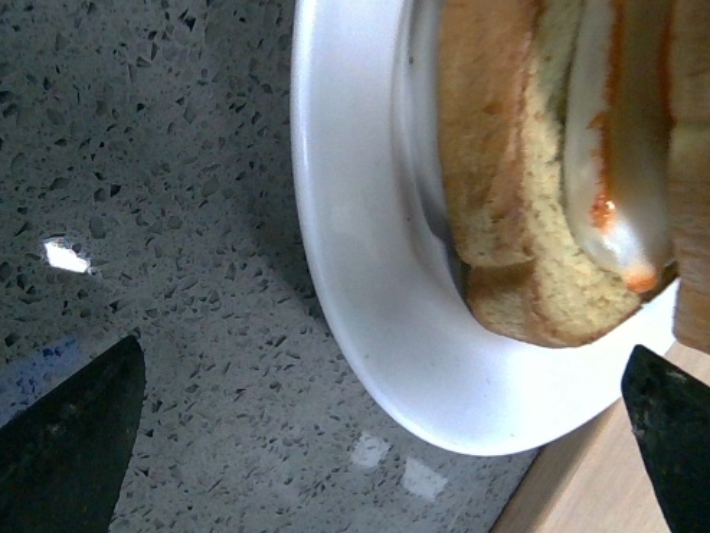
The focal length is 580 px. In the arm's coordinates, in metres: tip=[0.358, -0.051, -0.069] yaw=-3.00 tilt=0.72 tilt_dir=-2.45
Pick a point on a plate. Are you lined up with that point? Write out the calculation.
Plate: pixel (477, 392)
Where the gripper would land, going straight down: (366, 353)
Offset right in the image ≈ 0.043 m
Offset up in the image ≈ -0.020 m
Image right, in the arm's axes = (cos(yaw), sin(yaw)) = (cos(-3.00), sin(-3.00)) = (-0.990, -0.141)
Image up, in the arm's axes = (-sin(yaw), cos(yaw)) = (0.141, -0.990)
Move = offset right * image right + offset up * image up = 0.043 * (-0.990, -0.141) + (-0.020) * (0.141, -0.990) = (-0.045, 0.014) m
New position = tip + move = (0.358, -0.051) + (-0.045, 0.014) = (0.313, -0.037) m
Distance to move = sqrt((-0.045)^2 + 0.014^2) = 0.047 m
Lined up (within 0.02 m)? 0.047 >= 0.02, so no
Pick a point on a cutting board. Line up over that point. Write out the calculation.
Cutting board: pixel (582, 529)
Where the gripper would land, going straight down: (366, 353)
Offset right in the image ≈ 0.151 m
Offset up in the image ≈ -0.115 m
Image right, in the arm's axes = (cos(yaw), sin(yaw)) = (cos(-3.00), sin(-3.00)) = (-0.990, -0.141)
Image up, in the arm's axes = (-sin(yaw), cos(yaw)) = (0.141, -0.990)
Move = offset right * image right + offset up * image up = 0.151 * (-0.990, -0.141) + (-0.115) * (0.141, -0.990) = (-0.166, 0.093) m
New position = tip + move = (0.358, -0.051) + (-0.166, 0.093) = (0.192, 0.042) m
Distance to move = sqrt((-0.166)^2 + 0.093^2) = 0.190 m
Lined up before moving (within 0.02 m)? 0.190 >= 0.02, so no
